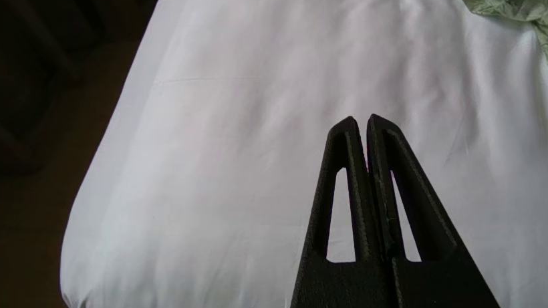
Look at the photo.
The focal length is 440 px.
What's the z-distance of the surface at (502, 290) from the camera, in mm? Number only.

288

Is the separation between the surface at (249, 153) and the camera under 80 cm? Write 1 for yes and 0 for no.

1

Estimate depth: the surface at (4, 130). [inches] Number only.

41.3

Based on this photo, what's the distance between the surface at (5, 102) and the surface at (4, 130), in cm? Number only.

13.7

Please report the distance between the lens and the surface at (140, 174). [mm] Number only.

342

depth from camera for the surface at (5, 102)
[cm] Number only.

114.9

